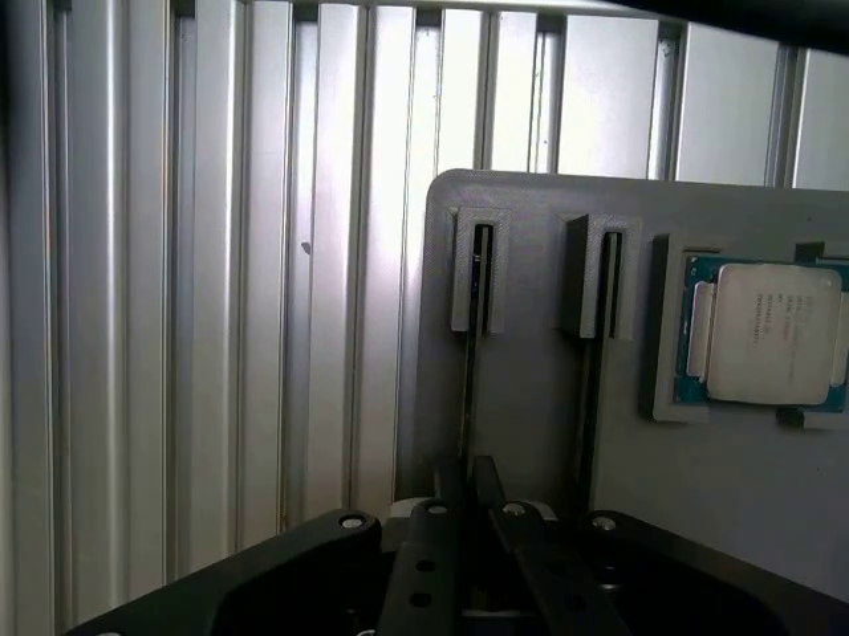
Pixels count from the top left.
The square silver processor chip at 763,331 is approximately 3.8 cm in width.
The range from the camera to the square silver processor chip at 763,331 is 15.5 cm.
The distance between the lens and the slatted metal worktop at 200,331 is 17.8 cm.
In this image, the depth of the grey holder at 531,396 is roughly 17.1 cm.
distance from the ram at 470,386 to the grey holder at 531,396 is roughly 2.1 cm
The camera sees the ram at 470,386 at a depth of 16.7 cm.
